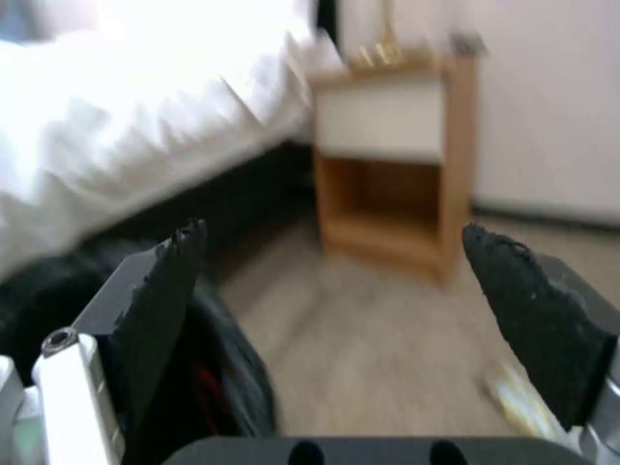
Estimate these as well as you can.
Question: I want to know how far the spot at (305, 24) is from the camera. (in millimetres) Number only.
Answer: 1043

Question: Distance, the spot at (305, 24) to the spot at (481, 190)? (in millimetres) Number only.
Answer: 736

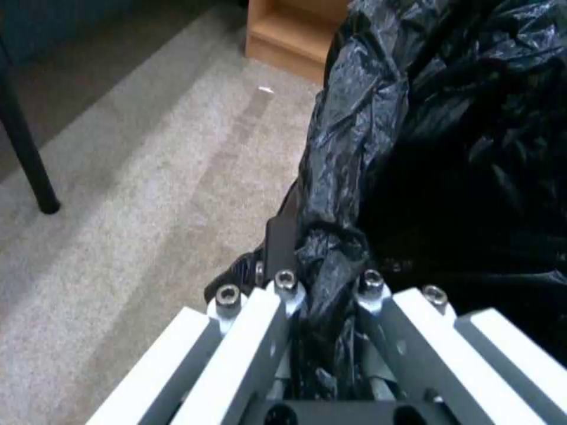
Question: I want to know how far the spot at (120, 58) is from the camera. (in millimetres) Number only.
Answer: 777

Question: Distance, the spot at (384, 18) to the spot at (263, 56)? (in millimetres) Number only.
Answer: 813

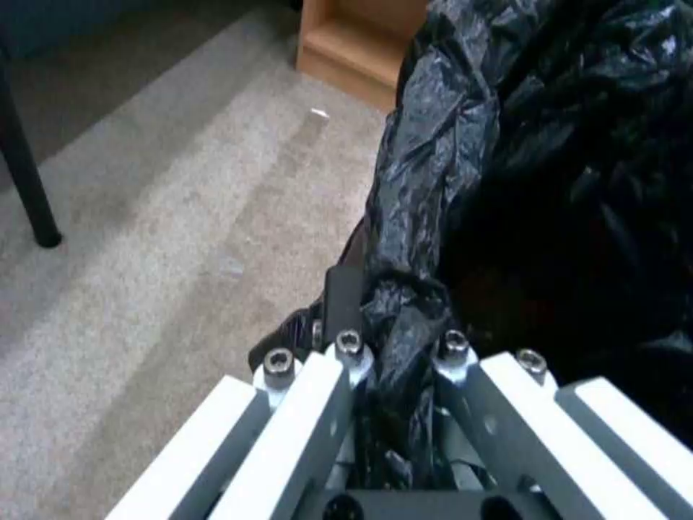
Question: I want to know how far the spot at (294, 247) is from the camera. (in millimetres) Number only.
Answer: 576

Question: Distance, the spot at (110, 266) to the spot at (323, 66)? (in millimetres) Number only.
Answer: 616

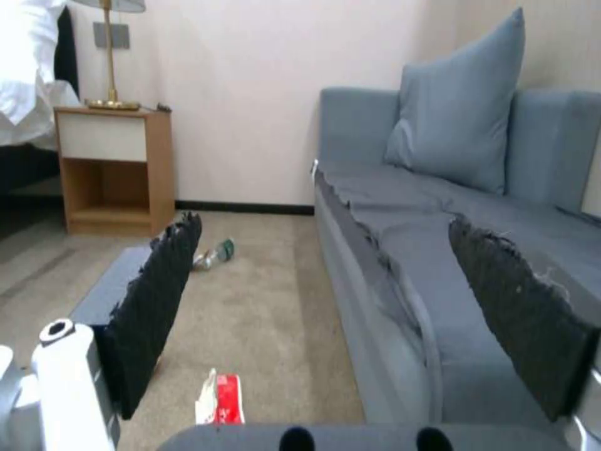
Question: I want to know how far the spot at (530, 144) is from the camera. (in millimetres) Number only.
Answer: 1043

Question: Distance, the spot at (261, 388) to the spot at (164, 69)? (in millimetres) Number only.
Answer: 1493

